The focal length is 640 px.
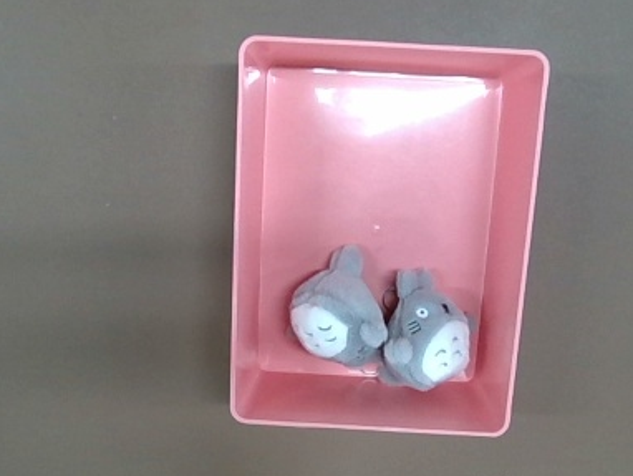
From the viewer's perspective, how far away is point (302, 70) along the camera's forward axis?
1.962ft

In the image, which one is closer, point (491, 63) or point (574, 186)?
point (491, 63)

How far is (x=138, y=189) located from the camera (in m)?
0.622

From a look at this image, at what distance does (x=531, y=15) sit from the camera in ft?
1.912

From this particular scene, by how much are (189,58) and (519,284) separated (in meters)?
0.359

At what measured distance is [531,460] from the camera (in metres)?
0.650

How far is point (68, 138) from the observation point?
2.024 ft

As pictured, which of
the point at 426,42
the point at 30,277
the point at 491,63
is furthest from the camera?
the point at 30,277

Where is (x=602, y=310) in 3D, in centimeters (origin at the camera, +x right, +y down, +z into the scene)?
(28.2, 7.2, 62.3)

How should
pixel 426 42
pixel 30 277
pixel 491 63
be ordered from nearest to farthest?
pixel 491 63 < pixel 426 42 < pixel 30 277

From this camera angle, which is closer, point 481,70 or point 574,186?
point 481,70

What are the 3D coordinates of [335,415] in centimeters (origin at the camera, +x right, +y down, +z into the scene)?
(1.7, 15.8, 56.5)

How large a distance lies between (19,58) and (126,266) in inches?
8.55

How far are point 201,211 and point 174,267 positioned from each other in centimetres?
6.2

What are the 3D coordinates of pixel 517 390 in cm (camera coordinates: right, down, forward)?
(20.4, 15.5, 63.9)

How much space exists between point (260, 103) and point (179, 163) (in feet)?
0.330

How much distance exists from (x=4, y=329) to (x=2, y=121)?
0.206 meters

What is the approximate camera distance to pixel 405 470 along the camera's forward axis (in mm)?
657

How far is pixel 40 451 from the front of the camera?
66.9cm

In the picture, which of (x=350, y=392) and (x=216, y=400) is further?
(x=216, y=400)

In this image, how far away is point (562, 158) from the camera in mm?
602

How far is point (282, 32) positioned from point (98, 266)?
0.287 metres

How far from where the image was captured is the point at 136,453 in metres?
0.665
